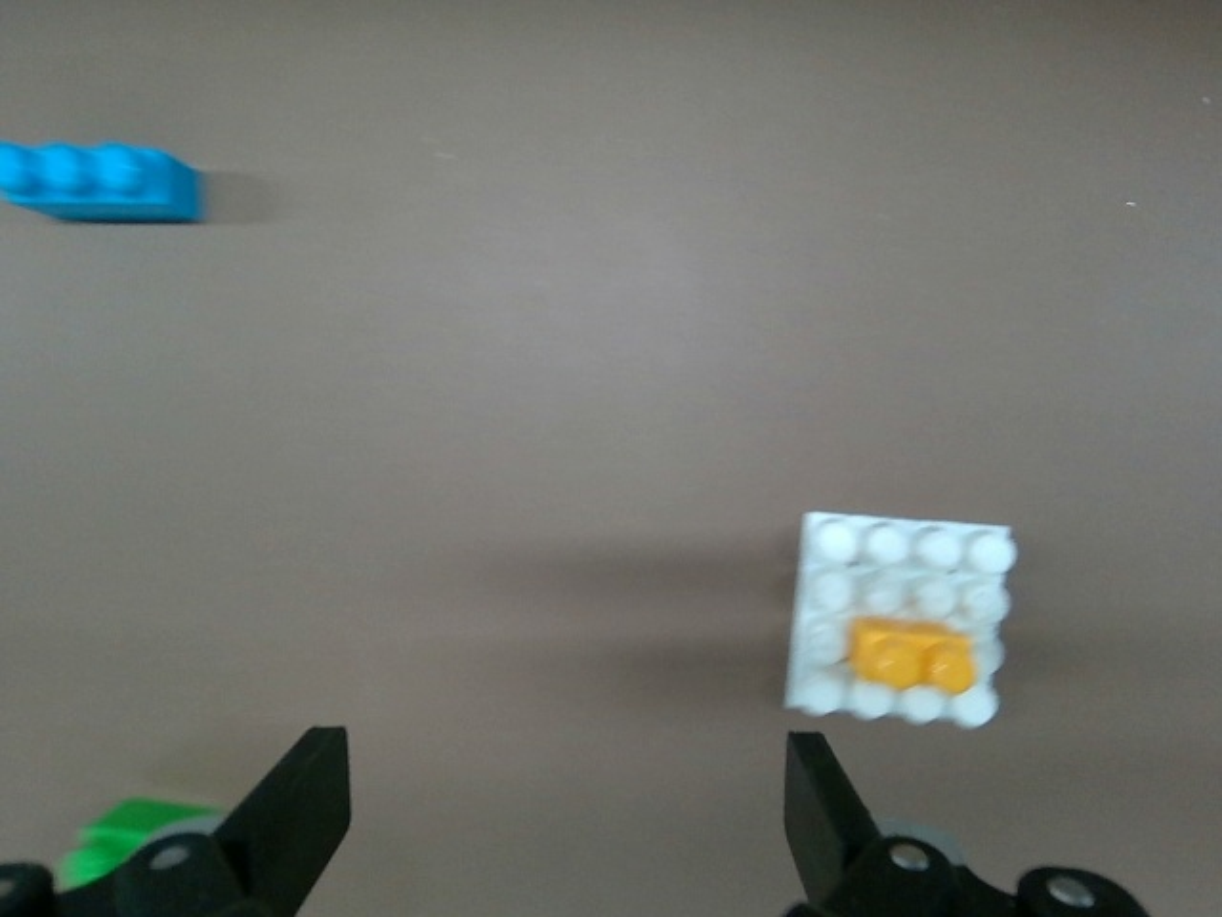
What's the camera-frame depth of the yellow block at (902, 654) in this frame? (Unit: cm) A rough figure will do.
roughly 43cm
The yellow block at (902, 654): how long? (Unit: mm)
roughly 66mm
